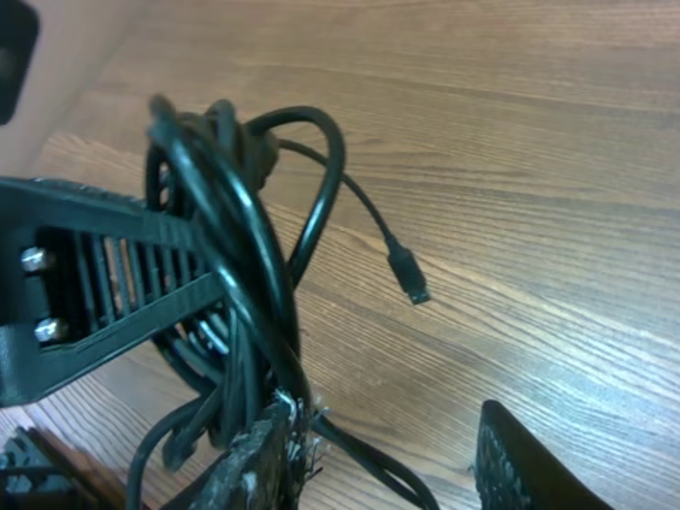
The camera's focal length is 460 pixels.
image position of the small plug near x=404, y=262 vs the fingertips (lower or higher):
Higher
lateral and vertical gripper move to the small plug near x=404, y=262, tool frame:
Right 0.4 cm; down 13.5 cm
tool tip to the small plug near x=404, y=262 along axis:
35.4 cm
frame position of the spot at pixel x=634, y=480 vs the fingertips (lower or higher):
Lower
